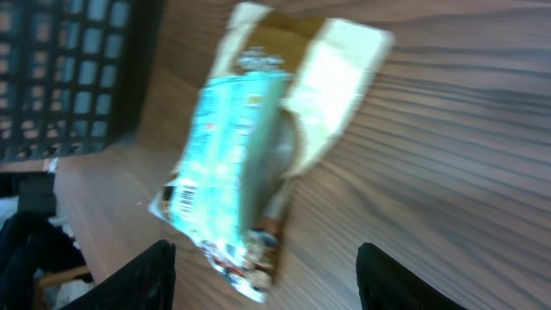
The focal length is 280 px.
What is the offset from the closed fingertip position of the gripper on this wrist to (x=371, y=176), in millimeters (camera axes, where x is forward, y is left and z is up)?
(91, -66, 20)

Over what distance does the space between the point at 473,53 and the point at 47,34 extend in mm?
362

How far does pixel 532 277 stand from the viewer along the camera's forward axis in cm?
13.5

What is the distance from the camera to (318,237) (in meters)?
0.212

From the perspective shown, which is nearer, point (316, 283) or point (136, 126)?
point (316, 283)

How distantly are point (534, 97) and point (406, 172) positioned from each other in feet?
0.229

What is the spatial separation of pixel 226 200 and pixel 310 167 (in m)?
0.070

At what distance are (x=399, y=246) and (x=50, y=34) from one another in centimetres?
36.6

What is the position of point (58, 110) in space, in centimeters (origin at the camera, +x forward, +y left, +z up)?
(31.3, 24.3, 4.9)

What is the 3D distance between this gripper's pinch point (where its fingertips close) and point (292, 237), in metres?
0.138

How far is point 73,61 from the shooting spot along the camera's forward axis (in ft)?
0.992

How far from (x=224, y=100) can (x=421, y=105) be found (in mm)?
133

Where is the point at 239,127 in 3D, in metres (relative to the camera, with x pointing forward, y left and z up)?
(0.189, 0.022, 0.018)

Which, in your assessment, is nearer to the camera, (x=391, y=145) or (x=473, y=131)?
(x=473, y=131)

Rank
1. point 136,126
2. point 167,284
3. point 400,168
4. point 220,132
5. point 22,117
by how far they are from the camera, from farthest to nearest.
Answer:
point 136,126, point 22,117, point 220,132, point 400,168, point 167,284

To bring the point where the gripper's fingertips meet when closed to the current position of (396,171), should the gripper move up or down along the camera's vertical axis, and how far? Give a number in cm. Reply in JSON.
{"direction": "up", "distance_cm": 2.4}

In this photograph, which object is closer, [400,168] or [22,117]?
[400,168]

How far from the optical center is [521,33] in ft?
0.451

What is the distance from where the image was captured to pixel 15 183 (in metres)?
2.697

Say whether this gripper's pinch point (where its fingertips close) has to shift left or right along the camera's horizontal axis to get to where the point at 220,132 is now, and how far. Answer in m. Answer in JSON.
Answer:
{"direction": "left", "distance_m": 0.038}

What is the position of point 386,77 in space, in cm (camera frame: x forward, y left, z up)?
(17.9, -7.3, 4.9)

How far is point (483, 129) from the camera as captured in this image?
0.482 feet

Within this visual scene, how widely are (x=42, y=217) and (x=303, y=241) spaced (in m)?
2.413

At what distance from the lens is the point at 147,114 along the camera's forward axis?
38.1cm

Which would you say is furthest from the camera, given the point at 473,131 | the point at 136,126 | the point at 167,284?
the point at 136,126

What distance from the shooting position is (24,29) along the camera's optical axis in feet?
0.859

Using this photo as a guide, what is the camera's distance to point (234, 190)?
0.593 ft
